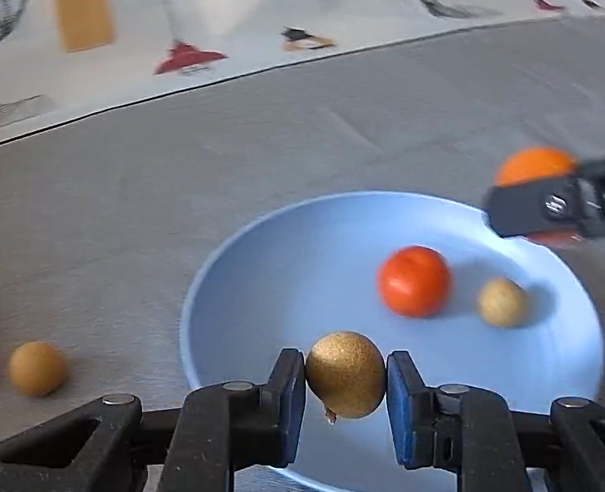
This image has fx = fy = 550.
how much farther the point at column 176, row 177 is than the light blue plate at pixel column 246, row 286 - 11.1 centimeters
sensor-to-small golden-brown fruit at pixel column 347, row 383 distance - 13.7 centimeters
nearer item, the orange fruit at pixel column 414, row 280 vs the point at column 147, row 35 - the orange fruit at pixel column 414, row 280
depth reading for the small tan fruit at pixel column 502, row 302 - 26.1 centimeters
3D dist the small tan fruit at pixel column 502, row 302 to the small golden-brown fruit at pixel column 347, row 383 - 15.2 centimeters
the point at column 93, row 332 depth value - 27.9 centimeters
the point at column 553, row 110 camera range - 48.1 centimeters
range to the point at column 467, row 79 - 53.0 centimeters
